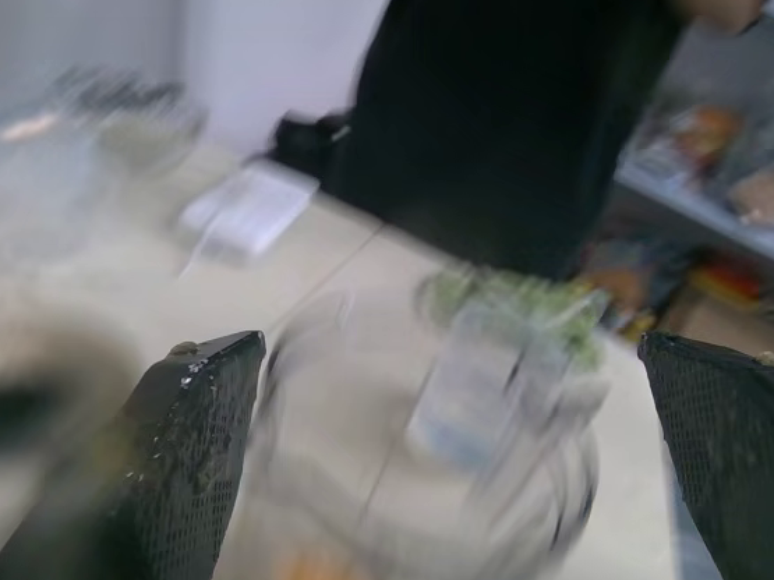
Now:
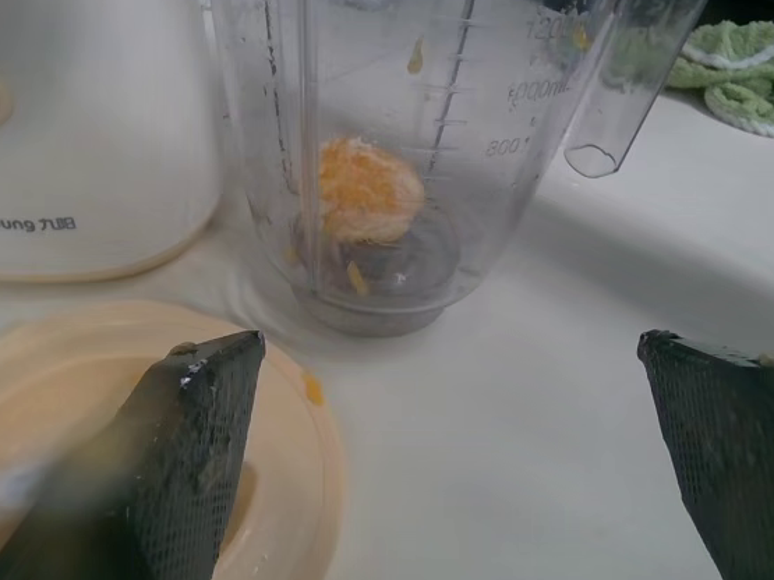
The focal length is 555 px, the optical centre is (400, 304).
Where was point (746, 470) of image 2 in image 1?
on the gripper
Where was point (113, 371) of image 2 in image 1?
out of view
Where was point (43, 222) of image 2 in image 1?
out of view
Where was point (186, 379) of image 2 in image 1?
on the gripper
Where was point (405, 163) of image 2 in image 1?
out of view
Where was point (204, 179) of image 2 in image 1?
out of view
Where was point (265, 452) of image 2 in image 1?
out of view
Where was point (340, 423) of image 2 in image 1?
out of view
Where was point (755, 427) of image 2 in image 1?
on the gripper
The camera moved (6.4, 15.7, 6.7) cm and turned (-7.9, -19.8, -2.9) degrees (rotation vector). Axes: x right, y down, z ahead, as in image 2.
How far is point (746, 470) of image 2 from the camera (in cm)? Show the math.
Match in image 1: it moves with the camera, so can't triangulate
Estimated depth ~ 7.1 cm
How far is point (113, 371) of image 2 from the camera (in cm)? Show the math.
Match in image 1: out of view, so can't triangulate
Estimated depth ~ 17.8 cm
